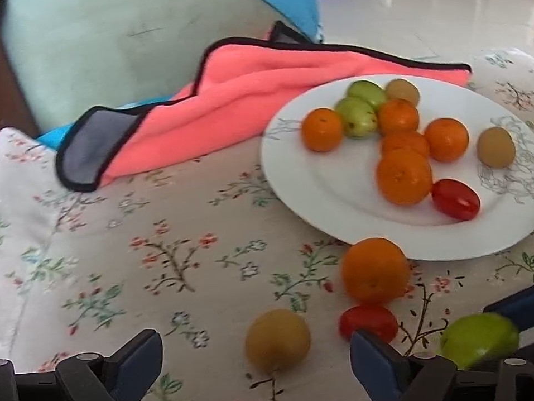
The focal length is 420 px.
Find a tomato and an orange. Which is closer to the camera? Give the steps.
Tomato: pixel (454, 199), depth ≈ 21.7 cm
Orange: pixel (374, 264), depth ≈ 18.5 cm
Comparison: 18.5 < 21.7
Closer to the camera: orange
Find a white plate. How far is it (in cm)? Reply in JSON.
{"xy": [330, 191], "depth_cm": 25.2}
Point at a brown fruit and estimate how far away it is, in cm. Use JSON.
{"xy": [495, 151], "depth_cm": 23.7}
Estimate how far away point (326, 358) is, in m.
0.185
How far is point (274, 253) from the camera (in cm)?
23.3
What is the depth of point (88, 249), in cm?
25.6
